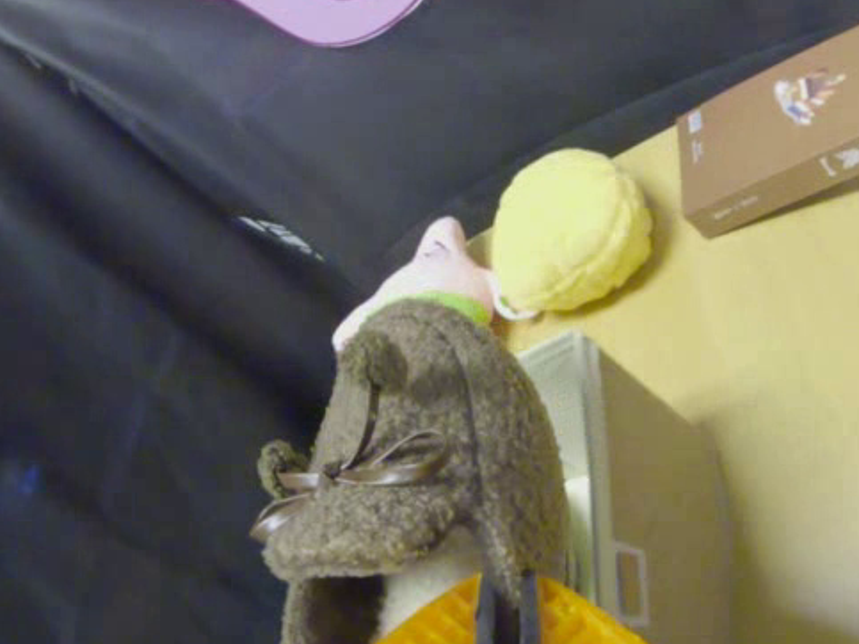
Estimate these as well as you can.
Compared with the yellow plush toy, does the brown fuzzy shoe need the focus ring turned more toward infinity?
no
A graduated filter darkens the photo progressively toward its bottom edge. Which of the yellow plush toy or the brown book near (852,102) gets darkened more?
the yellow plush toy
If the brown fuzzy shoe were moved to exactly where the brown book is, would it look bigger in the photo?
no
If the brown book slides left in the image, does the sideways gap between it and the brown fuzzy shoe get smaller?
yes
Suppose the image is cut in two down the middle and only the left piece is saved. Is the yellow plush toy in the saved piece?
no
Would the brown book mostly fit inside a crop of the image's right half?
yes
